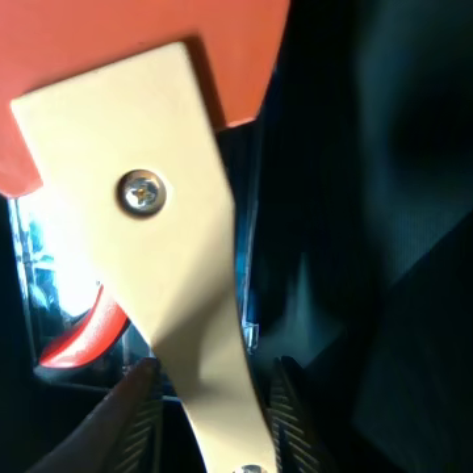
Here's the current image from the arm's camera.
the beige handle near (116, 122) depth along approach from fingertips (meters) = 0.006
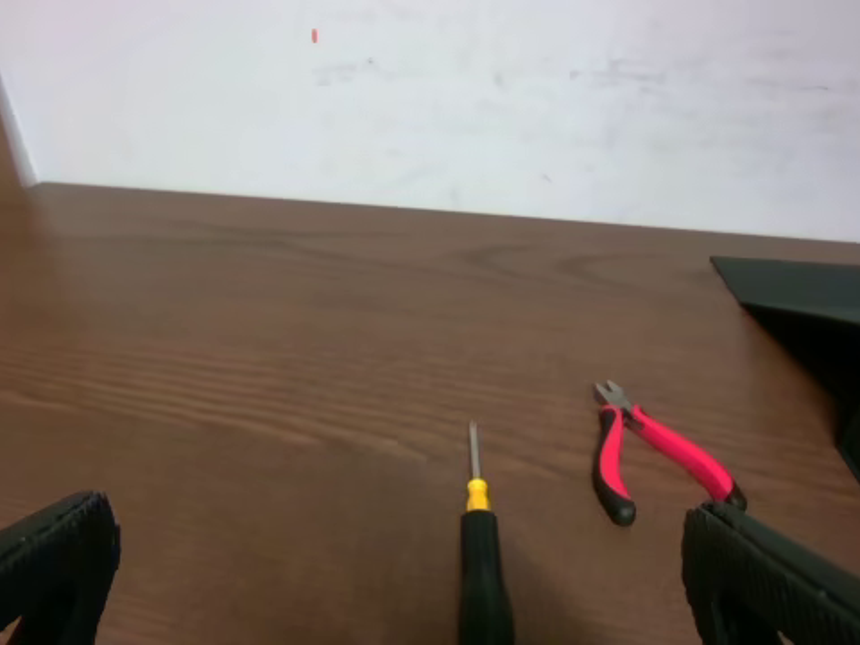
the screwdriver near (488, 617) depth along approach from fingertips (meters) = 0.092
